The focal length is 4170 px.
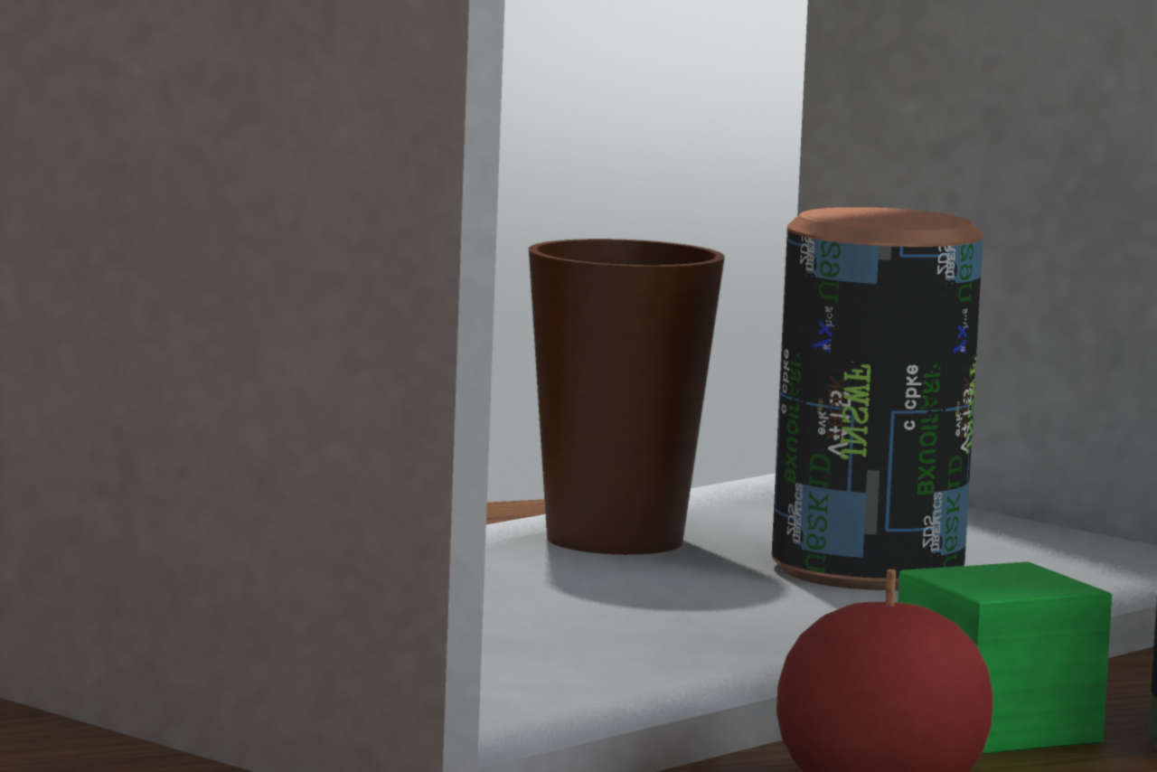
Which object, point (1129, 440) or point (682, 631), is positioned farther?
point (1129, 440)

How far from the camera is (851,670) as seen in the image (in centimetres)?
115.7

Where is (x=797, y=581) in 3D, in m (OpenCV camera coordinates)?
(0.074, 0.066, 1.408)

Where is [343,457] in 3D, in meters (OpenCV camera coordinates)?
(-0.065, 0.020, 1.154)

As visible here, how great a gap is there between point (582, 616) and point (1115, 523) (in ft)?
0.83

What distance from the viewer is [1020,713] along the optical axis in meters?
1.25

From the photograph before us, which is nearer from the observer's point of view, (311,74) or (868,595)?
(311,74)

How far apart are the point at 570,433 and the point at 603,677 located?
0.19m

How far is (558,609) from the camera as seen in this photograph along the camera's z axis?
1.35 meters

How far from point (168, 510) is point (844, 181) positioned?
44.2 cm

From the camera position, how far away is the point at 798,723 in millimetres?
1167

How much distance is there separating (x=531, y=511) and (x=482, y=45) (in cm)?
48.9

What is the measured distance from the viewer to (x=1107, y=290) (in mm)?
1496

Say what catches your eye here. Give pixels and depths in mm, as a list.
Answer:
- can [875,394]: 1385 mm
- cube [1028,646]: 1244 mm

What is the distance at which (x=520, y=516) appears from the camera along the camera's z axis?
5.147 ft

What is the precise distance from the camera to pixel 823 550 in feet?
4.59

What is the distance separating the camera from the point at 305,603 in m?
1.17

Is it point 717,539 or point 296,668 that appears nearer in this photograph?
point 296,668
